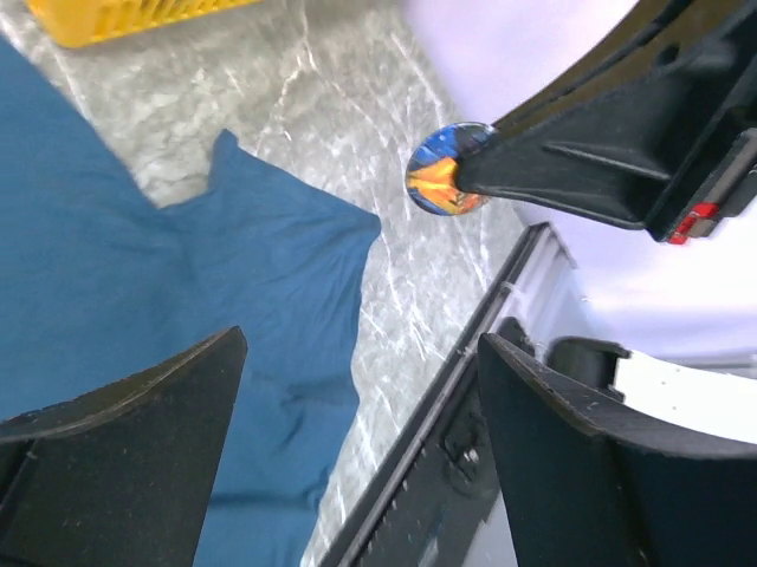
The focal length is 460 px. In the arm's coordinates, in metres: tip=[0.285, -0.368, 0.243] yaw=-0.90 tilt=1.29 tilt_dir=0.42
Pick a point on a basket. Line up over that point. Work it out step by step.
Basket: pixel (75, 23)
Going straight down, the gripper lands at: (156, 385)
Gap right in the image ≈ -0.093 m
Gap up in the image ≈ 0.210 m
Image right, in the arm's axes = (cos(yaw), sin(yaw)) = (cos(-0.90), sin(-0.90)) = (0.622, -0.783)
Image up, in the arm's axes = (-sin(yaw), cos(yaw)) = (0.783, 0.622)
Move = gap right · image right + gap up · image up = -0.093 · (0.622, -0.783) + 0.210 · (0.783, 0.622) = (0.107, 0.203) m
Goal = tip + move = (0.285, -0.368) + (0.107, 0.203) = (0.392, -0.165) m
Distance to move = √(0.107² + 0.203²) = 0.229 m
Already lined up (within 0.02 m)? 0.229 ≥ 0.02, so no
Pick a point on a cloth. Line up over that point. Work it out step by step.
Cloth: pixel (116, 282)
Going straight down, the gripper lands at: (156, 385)
Gap right in the image ≈ -0.036 m
Gap up in the image ≈ 0.064 m
Image right, in the arm's axes = (cos(yaw), sin(yaw)) = (cos(-0.90), sin(-0.90)) = (0.622, -0.783)
Image up, in the arm's axes = (-sin(yaw), cos(yaw)) = (0.783, 0.622)
Move = gap right · image right + gap up · image up = -0.036 · (0.622, -0.783) + 0.064 · (0.783, 0.622) = (0.028, 0.068) m
Goal = tip + move = (0.285, -0.368) + (0.028, 0.068) = (0.313, -0.300) m
Distance to move = √(0.028² + 0.068²) = 0.074 m
Already lined up (within 0.02 m)? 0.074 ≥ 0.02, so no
